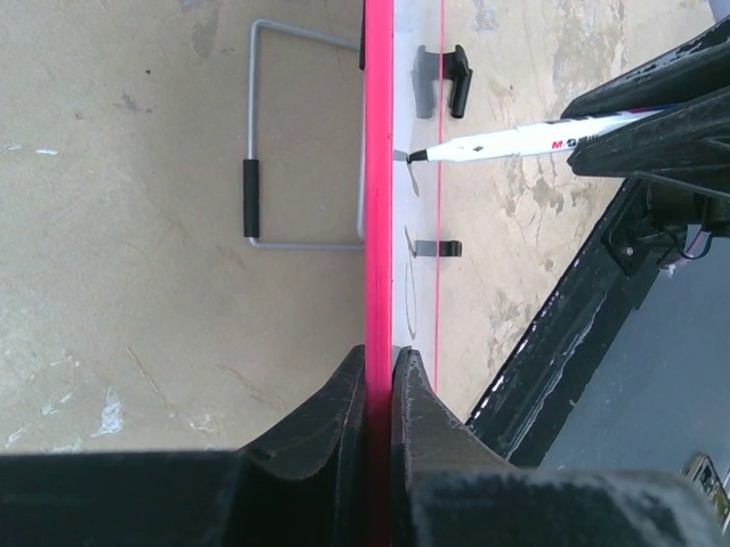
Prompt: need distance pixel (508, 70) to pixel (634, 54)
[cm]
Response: 20.9

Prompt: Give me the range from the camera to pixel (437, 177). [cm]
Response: 41.0

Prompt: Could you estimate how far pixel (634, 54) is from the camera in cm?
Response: 53.8

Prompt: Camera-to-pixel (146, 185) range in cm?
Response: 31.6

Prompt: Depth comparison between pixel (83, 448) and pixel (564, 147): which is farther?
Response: pixel (83, 448)

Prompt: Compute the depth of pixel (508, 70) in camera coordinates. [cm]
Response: 44.9

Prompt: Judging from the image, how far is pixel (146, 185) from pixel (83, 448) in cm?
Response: 16.5

